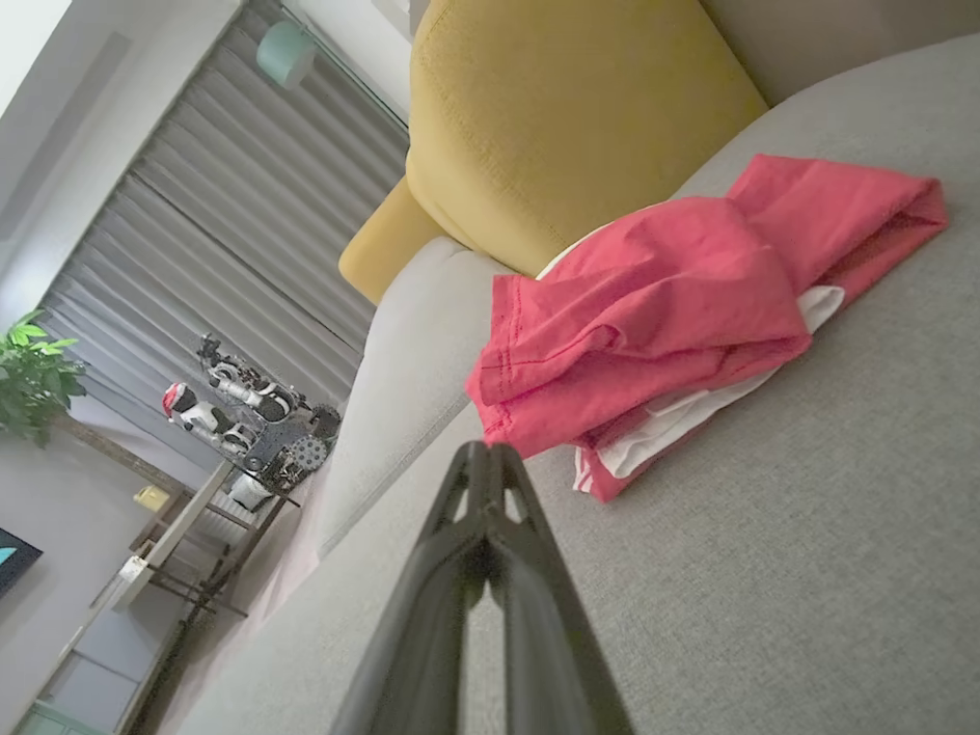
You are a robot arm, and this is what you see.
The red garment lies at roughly 22.3 cm from the camera.
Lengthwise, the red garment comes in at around 22.4 cm.
